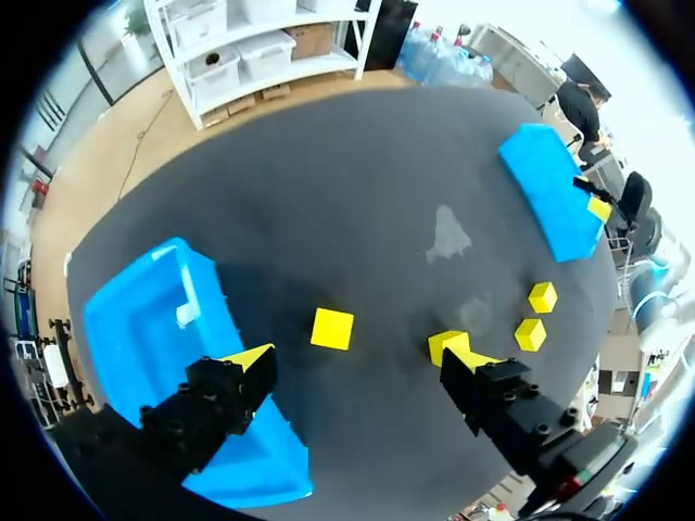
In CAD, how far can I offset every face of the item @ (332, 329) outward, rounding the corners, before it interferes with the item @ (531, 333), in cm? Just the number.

22

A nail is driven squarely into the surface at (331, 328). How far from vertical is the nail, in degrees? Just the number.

2

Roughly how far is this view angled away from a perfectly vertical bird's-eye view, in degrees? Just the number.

14

